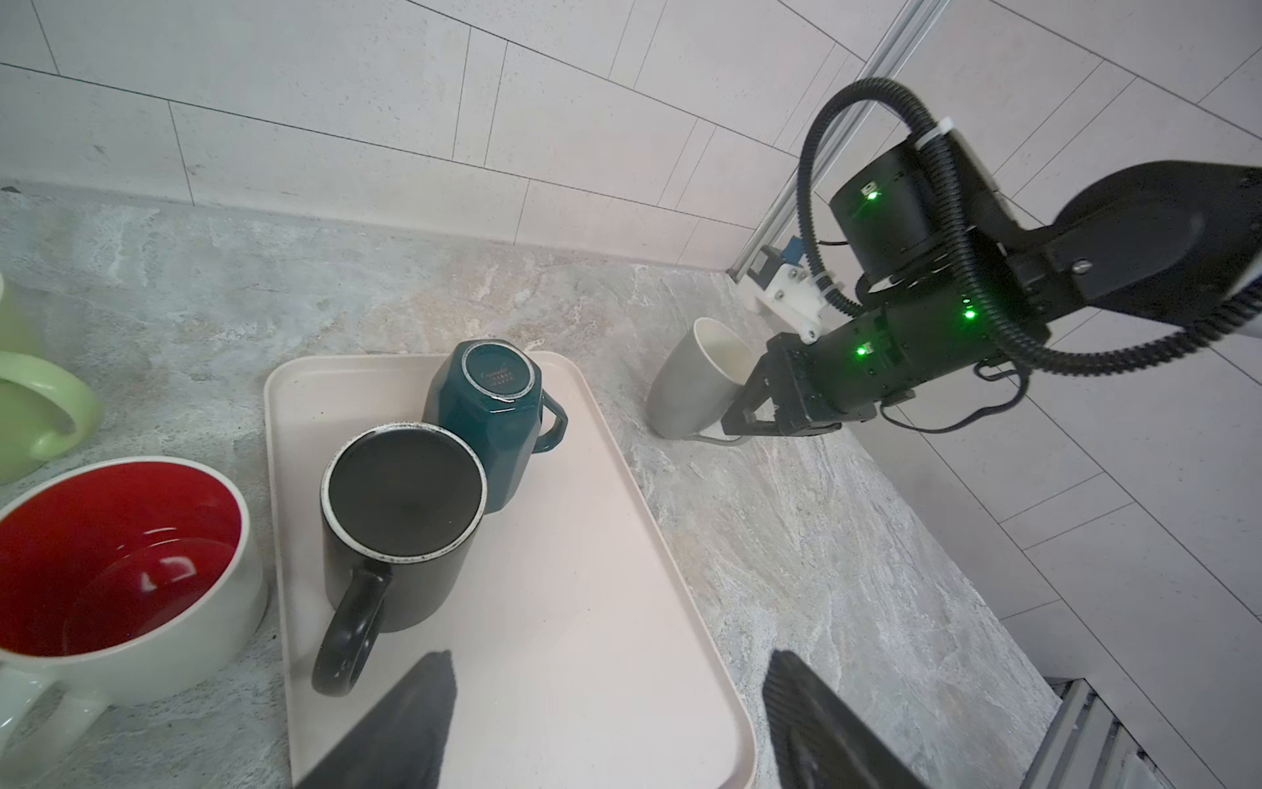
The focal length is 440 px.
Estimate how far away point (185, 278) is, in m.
0.356
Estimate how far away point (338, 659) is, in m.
0.193
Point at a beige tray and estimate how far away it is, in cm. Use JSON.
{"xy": [598, 697], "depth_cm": 29.5}
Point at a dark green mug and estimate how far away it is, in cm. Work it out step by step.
Position in the image: (488, 398)
Opposite edges: (453, 351), (527, 461)
Size in pixels = sqrt((527 - 453)**2 + (461 - 351)**2) = 133 px
Actual size ~ 8.2 cm
Distance = focal length * actual size / size in pixels = 440 * 8.2 / 133 = 27.1 cm
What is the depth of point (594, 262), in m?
0.630
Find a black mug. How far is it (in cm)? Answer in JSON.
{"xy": [405, 478], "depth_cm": 22.9}
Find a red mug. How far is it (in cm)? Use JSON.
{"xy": [133, 590], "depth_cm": 22.8}
